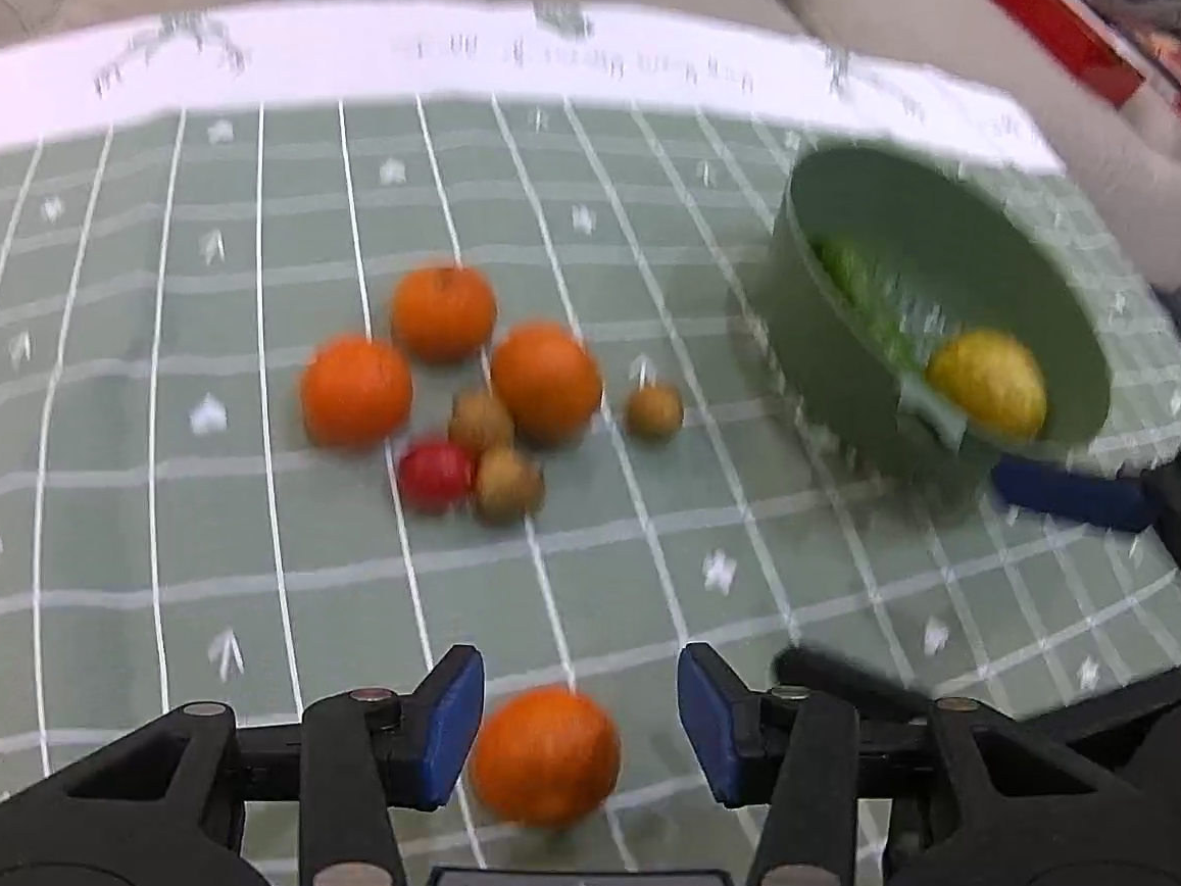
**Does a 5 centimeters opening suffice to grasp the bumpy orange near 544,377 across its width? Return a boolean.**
true

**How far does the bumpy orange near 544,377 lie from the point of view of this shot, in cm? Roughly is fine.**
28 centimeters

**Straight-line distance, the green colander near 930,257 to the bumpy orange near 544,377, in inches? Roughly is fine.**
11 inches

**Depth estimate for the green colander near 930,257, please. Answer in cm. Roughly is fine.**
40 centimeters

